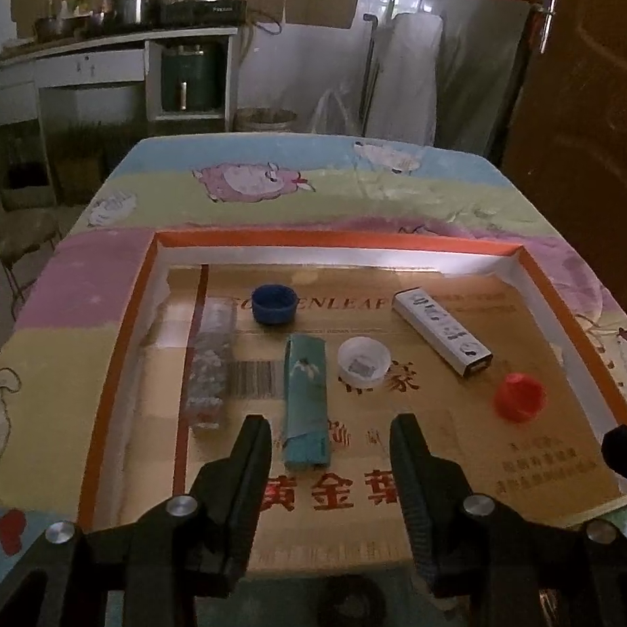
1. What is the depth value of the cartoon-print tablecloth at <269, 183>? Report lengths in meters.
about 0.428 meters
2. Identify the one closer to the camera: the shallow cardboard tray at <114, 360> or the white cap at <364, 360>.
the shallow cardboard tray
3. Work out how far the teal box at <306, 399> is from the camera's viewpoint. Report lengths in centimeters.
about 21.2 centimeters
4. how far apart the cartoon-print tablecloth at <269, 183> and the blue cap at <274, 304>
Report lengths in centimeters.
about 21.1 centimeters
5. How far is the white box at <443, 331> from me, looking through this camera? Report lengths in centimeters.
about 26.0 centimeters
